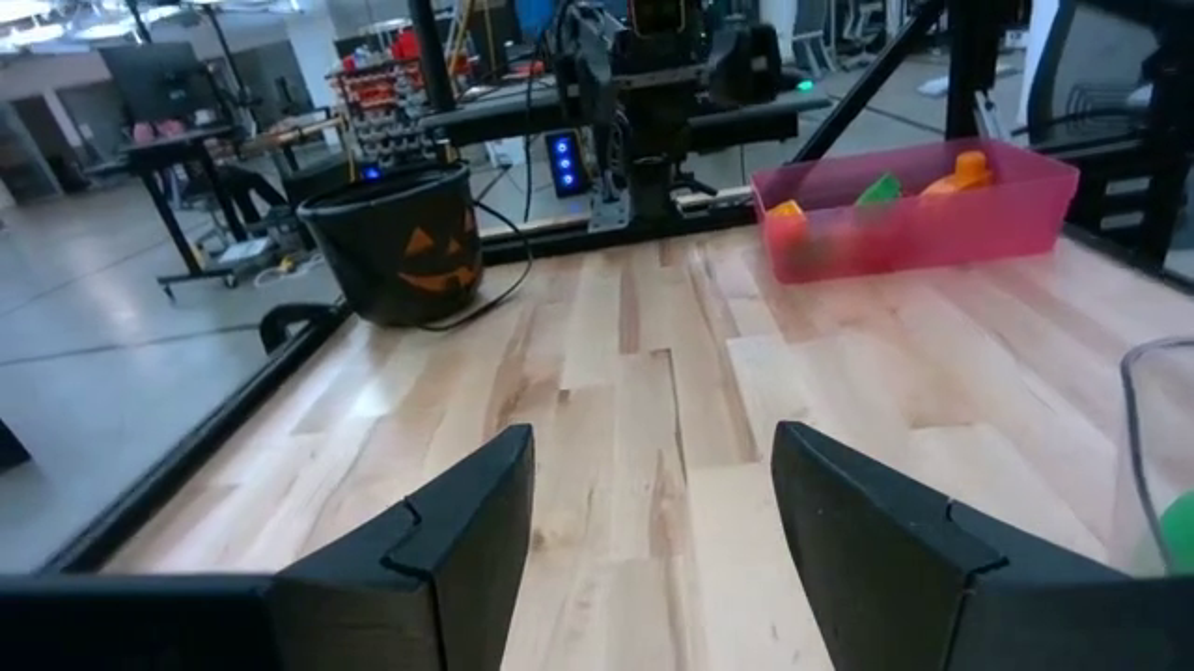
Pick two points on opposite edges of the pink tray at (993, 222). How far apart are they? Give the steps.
Actual span ≈ 24.8 cm
Edges: (764, 224), (1075, 188)
Span in pixels = sqrt((1075 - 764)^2 + (224 - 188)^2) = 313 px
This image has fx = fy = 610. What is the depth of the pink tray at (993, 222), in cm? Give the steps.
Distance from the camera = focal length * actual span / span in pixels = 610 * 24.8 / 313 = 48.3 cm
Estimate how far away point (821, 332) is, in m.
0.464
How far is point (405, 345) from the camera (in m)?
0.581
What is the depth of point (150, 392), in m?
2.654
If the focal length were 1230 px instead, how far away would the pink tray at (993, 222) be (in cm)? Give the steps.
Distance from the camera = focal length * actual span / span in pixels = 1230 * 24.8 / 313 = 97.5 cm
